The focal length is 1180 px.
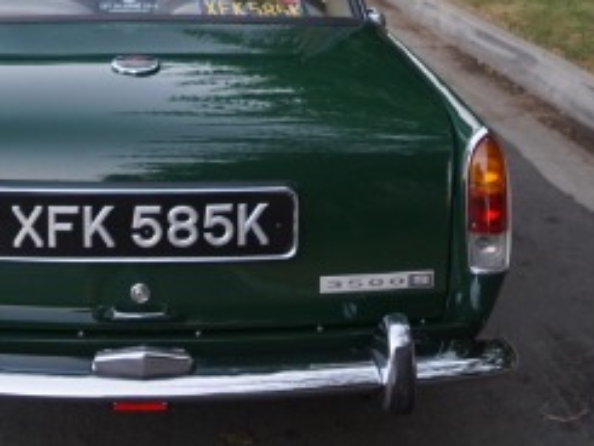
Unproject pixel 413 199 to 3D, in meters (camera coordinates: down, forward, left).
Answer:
(-0.06, 2.98, -0.28)

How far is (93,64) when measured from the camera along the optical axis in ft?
10.6

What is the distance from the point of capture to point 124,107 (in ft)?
9.62

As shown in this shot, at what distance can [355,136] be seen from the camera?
116 inches

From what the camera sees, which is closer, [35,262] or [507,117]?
[35,262]

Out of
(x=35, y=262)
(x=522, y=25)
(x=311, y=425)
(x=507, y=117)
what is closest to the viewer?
(x=35, y=262)

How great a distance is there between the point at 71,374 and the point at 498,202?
115 centimetres

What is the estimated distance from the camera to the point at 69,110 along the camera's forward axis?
9.53 ft

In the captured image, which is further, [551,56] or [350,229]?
[551,56]

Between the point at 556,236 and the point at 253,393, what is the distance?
284cm

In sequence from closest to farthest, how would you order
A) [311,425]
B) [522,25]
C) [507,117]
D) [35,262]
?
[35,262] → [311,425] → [507,117] → [522,25]

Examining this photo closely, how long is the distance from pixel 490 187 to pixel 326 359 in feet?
1.98

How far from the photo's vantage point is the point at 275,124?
2.94m

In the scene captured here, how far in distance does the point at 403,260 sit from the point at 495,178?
0.32 metres

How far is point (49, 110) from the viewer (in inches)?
114

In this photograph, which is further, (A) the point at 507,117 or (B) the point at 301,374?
(A) the point at 507,117

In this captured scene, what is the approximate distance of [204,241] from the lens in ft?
9.37

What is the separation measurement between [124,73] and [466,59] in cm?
644

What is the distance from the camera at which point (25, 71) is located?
318cm

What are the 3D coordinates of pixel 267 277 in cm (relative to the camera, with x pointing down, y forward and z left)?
(13, 291, 7)

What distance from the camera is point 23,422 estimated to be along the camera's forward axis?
11.6ft

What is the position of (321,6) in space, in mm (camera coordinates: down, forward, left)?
(-752, 4104, -85)

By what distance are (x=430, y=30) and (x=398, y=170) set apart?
7.93 m
